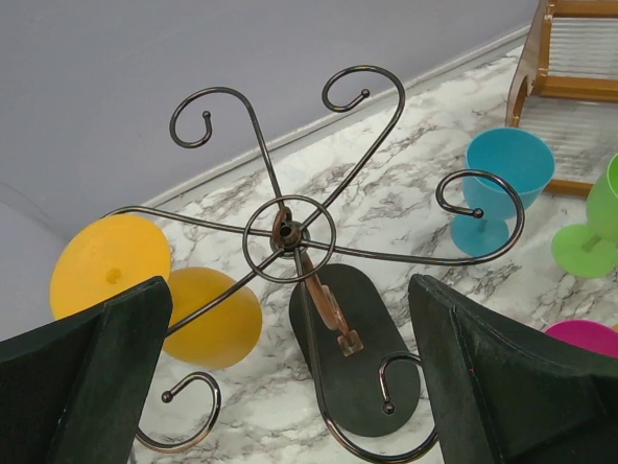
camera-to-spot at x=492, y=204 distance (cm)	42.0
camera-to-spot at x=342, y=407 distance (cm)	47.5
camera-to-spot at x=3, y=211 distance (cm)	56.6
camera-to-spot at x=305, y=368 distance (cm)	52.0
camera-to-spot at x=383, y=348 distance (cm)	49.7
